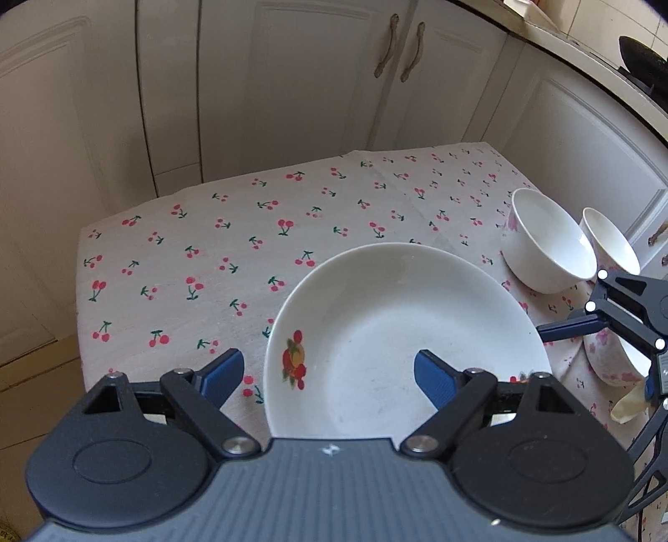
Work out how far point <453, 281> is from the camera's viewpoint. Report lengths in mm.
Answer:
205 mm.
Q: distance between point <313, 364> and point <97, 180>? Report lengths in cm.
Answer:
45.4 cm.
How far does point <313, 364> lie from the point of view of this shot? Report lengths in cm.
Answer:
17.0 cm.
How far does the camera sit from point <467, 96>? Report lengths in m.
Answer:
0.678 m.
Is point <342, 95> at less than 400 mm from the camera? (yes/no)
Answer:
No.
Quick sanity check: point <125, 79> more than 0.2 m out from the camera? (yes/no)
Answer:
Yes.
